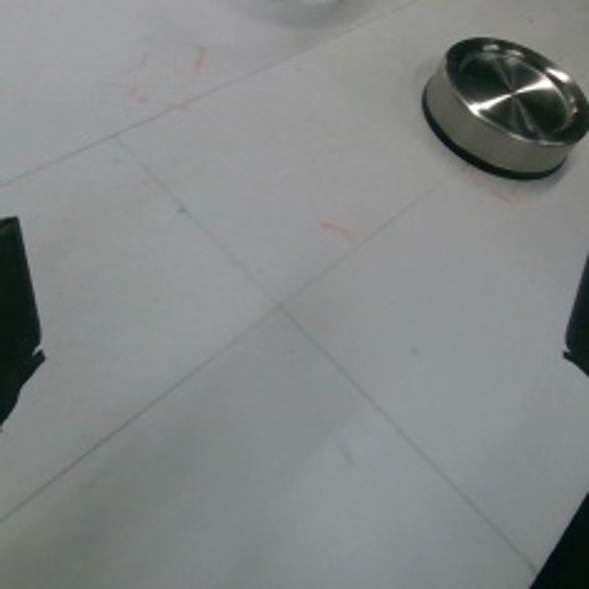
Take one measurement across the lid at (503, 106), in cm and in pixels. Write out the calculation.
Physical span ≈ 6.6 cm
Edges: (440, 65), (569, 150)
Span in pixels = √((569 - 440)² + (150 - 65)²) = 154 px
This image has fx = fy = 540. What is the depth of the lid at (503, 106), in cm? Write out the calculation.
Depth = focal length × physical span / span in pixels = 540 × 6.6 / 154 = 23.1 cm
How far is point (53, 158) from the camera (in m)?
0.194
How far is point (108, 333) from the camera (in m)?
0.164
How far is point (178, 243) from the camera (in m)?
0.186
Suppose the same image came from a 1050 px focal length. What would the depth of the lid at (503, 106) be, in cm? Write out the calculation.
Depth = focal length × physical span / span in pixels = 1050 × 6.6 / 154 = 45.0 cm
